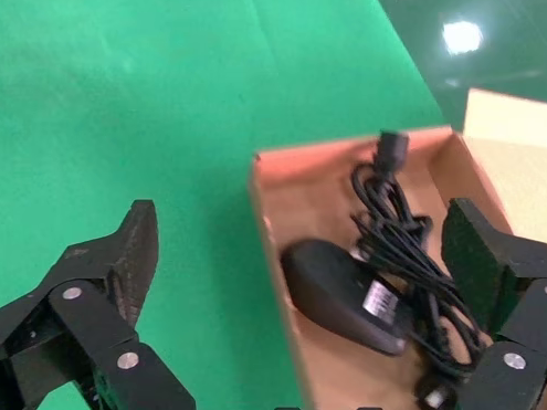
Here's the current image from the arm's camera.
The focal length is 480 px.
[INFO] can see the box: yes
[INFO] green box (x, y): not in this picture
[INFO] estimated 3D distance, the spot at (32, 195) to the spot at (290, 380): 233 mm
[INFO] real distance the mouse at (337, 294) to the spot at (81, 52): 316 mm
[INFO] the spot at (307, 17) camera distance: 502 mm
